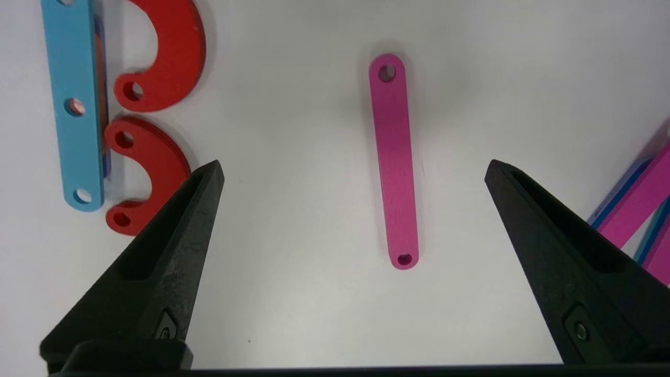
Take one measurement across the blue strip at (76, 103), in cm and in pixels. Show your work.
Actual span ≈ 2.2 cm
Opposite edges: (54, 106), (98, 102)
Apparent span = sqrt((98 - 54)^2 + (106 - 102)^2) = 44 px
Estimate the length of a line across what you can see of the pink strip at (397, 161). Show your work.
Actual span ≈ 1.8 cm
Opposite edges: (379, 163), (411, 160)
Apparent span = sqrt((411 - 379)^2 + (163 - 160)^2) = 32 px
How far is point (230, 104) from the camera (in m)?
0.179
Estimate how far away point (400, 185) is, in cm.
19.2
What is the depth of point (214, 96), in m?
0.177
